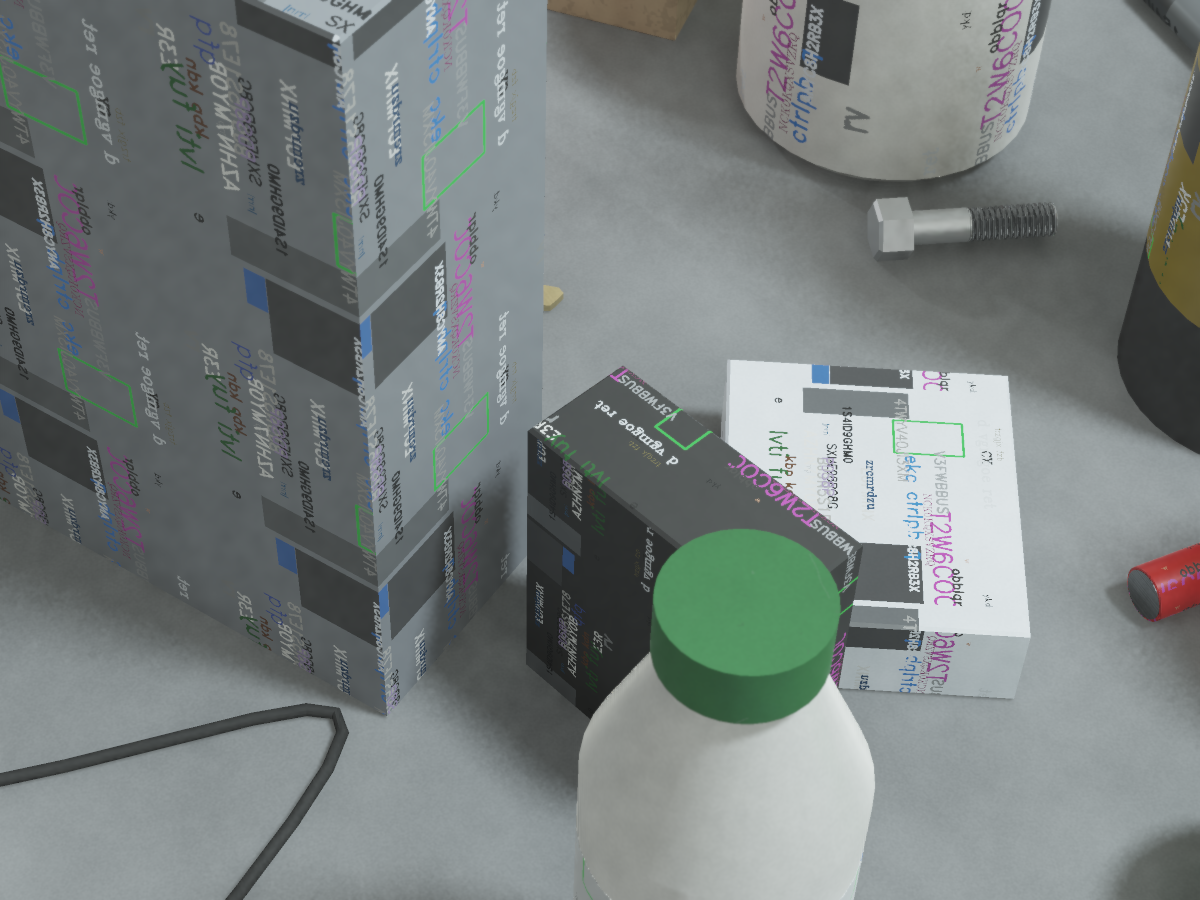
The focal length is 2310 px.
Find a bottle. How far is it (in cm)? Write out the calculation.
Position in the image: (728, 740)
Endpoints: (593, 714), (851, 714)
Span in the image = 851 − 593 = 258 px
Real span ≈ 4.5 cm
Depth = focal length × real span / span in the image = 2310 × 4.5 / 258 = 40.3 cm
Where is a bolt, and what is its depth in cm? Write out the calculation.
Position in the image: (951, 225)
Endpoints: (868, 230), (1057, 218)
Span in the image = √((1057 − 868)² + (230 − 218)²) = 189 px
Real span ≈ 5.4 cm
Depth = focal length × real span / span in the image = 2310 × 5.4 / 189 = 66.0 cm
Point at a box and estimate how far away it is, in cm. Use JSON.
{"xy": [906, 510], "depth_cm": 55.9}
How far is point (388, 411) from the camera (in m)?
0.47
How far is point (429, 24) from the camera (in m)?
0.42
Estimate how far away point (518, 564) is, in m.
0.58
